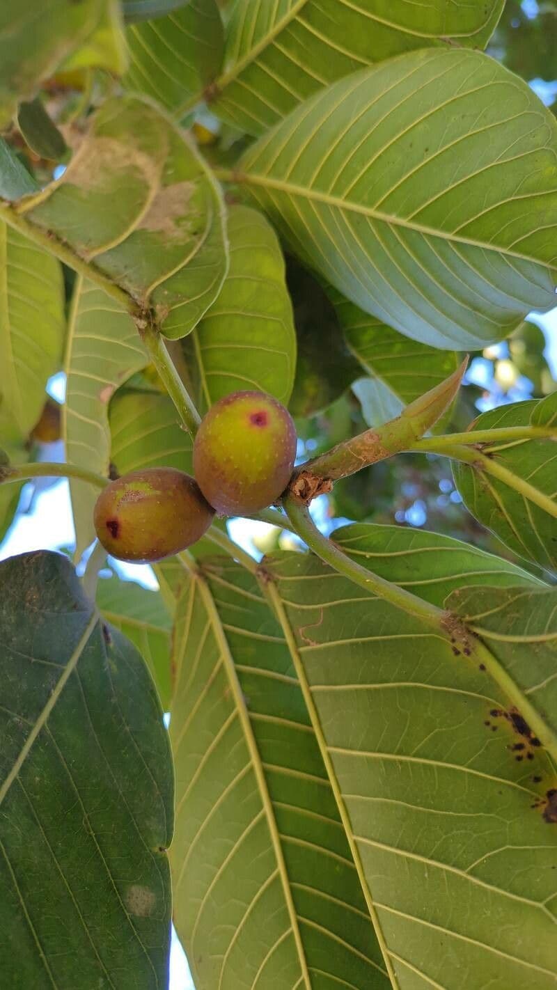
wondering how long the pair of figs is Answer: Measured end to end, the pair of figs is approximately 0.036 m.
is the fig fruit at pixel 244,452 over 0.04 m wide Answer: Nope.
